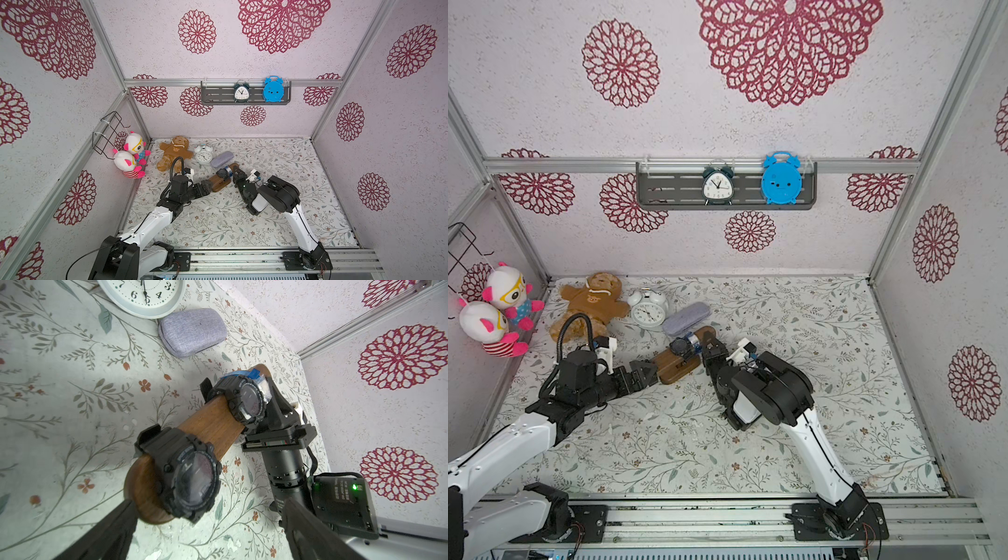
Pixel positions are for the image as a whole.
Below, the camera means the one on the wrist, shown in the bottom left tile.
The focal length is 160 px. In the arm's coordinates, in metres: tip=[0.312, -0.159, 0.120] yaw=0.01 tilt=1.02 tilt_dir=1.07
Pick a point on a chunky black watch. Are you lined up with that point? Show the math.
Chunky black watch: pixel (191, 474)
Where the gripper would land if lowered vertically: (201, 505)
Error right in the picture ≈ -0.010 m
Error up in the picture ≈ 0.018 m
Picture right, in the arm's axes = (cos(yaw), sin(yaw)) = (cos(0.01), sin(0.01)) = (1.000, 0.010)
Picture up, in the arm's axes = (-sin(yaw), cos(yaw)) = (-0.010, 1.000)
Move = error right · picture right + error up · picture up = -0.010 · (1.000, 0.010) + 0.018 · (-0.010, 1.000) = (-0.010, 0.018) m
Target = tip + move = (0.312, -0.159) + (-0.010, 0.018) = (0.302, -0.141) m
Length of the move = √((-0.010)² + 0.018²) = 0.021 m
Lined up (within 0.02 m)? 0.021 ≥ 0.02, so no
